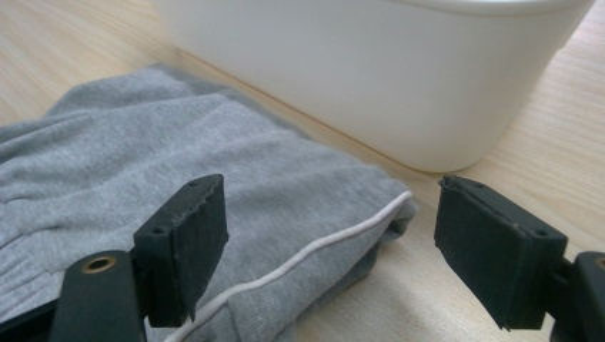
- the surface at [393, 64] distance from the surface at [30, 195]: 20.1 cm
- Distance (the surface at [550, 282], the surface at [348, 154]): 12.2 cm
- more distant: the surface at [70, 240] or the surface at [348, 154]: the surface at [348, 154]
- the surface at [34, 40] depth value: 29.4 cm
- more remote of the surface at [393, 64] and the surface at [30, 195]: the surface at [30, 195]
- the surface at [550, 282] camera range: 6.3 cm
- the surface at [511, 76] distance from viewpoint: 10.7 cm
